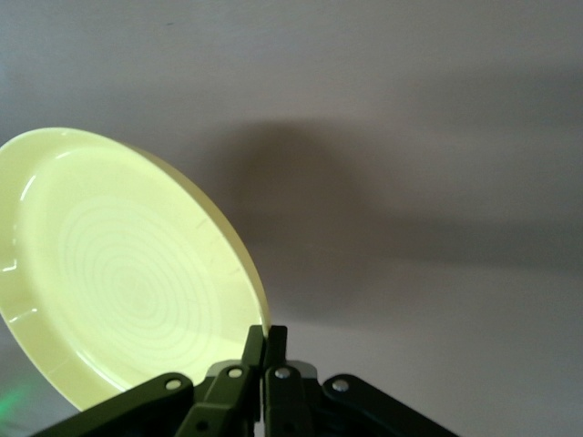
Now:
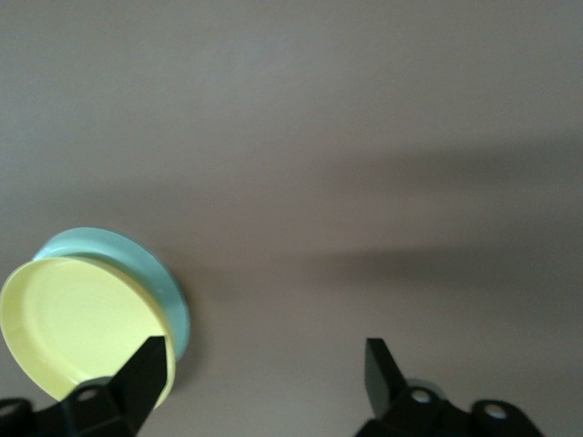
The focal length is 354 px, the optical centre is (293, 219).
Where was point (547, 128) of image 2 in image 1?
[353, 189]
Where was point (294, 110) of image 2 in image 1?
[148, 145]
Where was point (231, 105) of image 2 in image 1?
[99, 134]
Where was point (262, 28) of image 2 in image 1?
[113, 71]
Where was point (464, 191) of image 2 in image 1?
[289, 231]
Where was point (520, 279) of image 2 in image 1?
[341, 307]
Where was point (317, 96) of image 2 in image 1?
[164, 135]
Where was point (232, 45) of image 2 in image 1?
[92, 83]
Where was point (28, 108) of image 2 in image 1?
out of view
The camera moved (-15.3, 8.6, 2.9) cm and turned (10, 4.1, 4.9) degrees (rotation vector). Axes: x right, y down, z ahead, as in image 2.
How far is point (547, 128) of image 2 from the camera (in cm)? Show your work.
In image 1: (353, 189)
Lens distortion: small
With the camera's turn undone = (353, 189) rotated by (-10, -4.1, -4.9) degrees = (327, 247)
Parallax in x = 327 - 547 = -220 px
Pixels from centre = 327 - 293 = 34 px
Depth = (focal length * move right - pixels from centre * move ahead) / parallax = (354 * (-15.3) - 34 * 2.9) / (-220) = (-5416.2 - 98.6) / (-220) = -5514.8 / (-220) = 25.1 cm
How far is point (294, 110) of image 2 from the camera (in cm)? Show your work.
In image 1: (148, 145)
Lens distortion: small
With the camera's turn undone = (148, 145) rotated by (-10, -4.1, -4.9) degrees = (117, 220)
Parallax in x = 117 - 294 = -177 px
Pixels from centre = 117 - 293 = -176 px
Depth = (focal length * move right - pixels from centre * move ahead) / parallax = (354 * (-15.3) - (-176) * 2.9) / (-177) = (-5416.2 - (-510.4)) / (-177) = -4905.8 / (-177) = 27.7 cm
